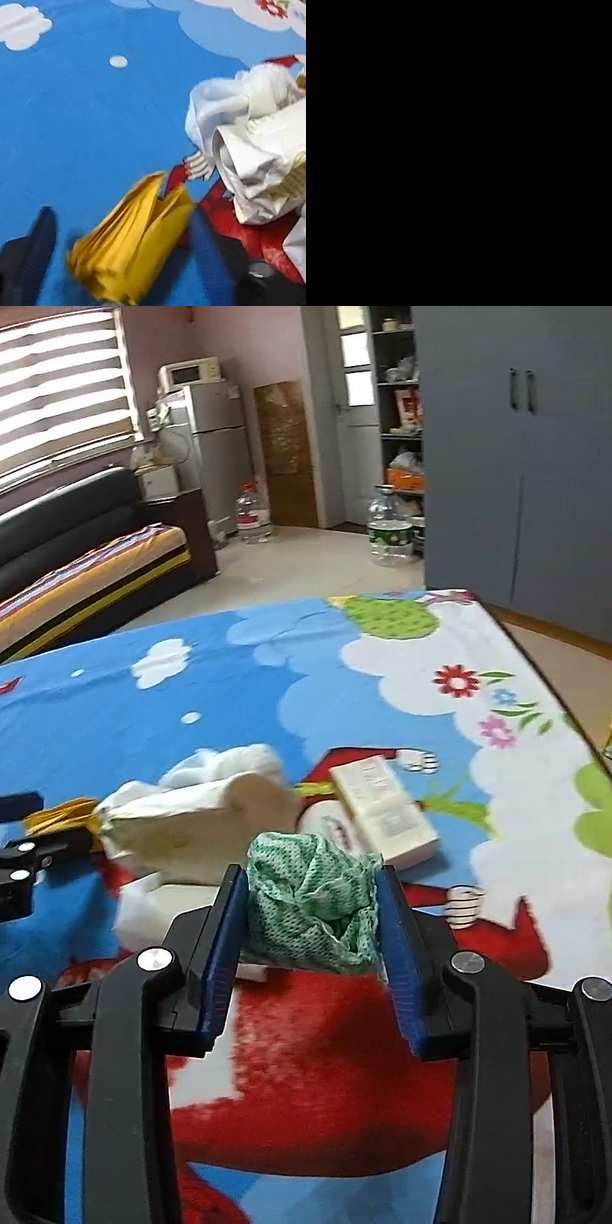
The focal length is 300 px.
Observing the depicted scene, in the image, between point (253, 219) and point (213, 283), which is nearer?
point (213, 283)

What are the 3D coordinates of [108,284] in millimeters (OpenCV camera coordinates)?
(-16, 50, 104)

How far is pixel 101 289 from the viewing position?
0.108m

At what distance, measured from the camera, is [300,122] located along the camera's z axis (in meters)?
0.123

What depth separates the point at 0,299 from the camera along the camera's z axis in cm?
6.5

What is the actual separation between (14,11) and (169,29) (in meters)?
0.148

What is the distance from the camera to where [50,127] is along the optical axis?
166mm

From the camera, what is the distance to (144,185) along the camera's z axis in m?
0.123

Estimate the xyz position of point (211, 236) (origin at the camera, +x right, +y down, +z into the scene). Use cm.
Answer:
(2.0, 2.9, 9.8)

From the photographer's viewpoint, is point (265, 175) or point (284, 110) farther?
point (284, 110)

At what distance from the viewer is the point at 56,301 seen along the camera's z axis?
114 millimetres

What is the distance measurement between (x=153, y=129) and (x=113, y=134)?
2.3 centimetres

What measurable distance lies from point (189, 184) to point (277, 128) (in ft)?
0.178

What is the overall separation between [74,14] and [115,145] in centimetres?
14.7

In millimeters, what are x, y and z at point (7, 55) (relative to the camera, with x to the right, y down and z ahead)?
(-110, -75, 199)

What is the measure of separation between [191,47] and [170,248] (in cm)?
16.4

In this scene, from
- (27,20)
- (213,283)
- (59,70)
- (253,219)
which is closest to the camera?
(213,283)

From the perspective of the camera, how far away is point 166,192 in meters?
0.151

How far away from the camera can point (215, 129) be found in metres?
0.158

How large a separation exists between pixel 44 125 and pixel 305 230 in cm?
15.2

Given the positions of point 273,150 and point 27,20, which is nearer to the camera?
point 273,150

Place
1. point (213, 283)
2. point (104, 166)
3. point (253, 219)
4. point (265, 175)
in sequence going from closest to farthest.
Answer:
1. point (213, 283)
2. point (265, 175)
3. point (253, 219)
4. point (104, 166)

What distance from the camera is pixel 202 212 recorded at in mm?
114
